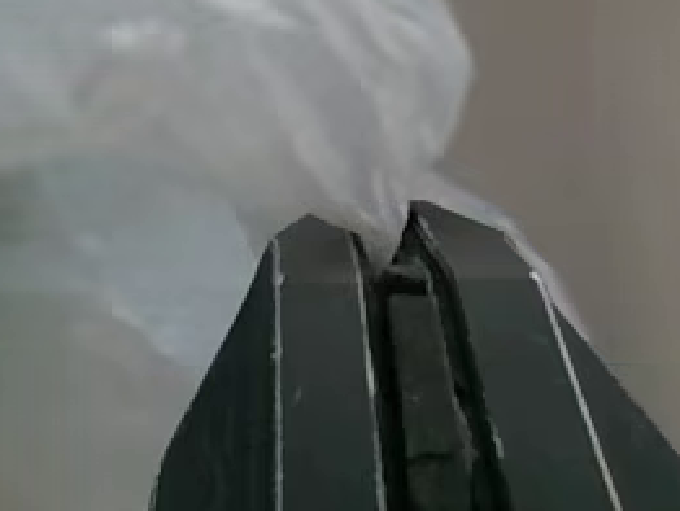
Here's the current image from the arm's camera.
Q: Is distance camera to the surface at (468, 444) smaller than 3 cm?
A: no
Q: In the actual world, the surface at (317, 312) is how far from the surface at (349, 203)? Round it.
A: 2 cm
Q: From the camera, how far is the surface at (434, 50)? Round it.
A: 9 cm
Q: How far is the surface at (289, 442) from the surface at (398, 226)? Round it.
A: 3 cm
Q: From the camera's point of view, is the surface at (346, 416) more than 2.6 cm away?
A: yes
